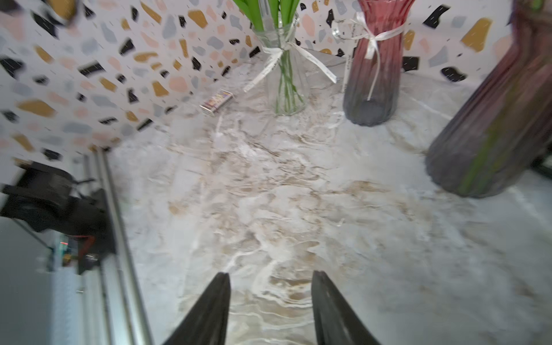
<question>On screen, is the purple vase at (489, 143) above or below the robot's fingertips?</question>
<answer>Above.</answer>
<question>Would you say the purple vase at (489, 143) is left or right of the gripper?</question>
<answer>Right.</answer>
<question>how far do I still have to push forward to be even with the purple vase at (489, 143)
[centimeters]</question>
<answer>15.7 centimeters.</answer>
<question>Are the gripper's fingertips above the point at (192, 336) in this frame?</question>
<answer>Yes.</answer>
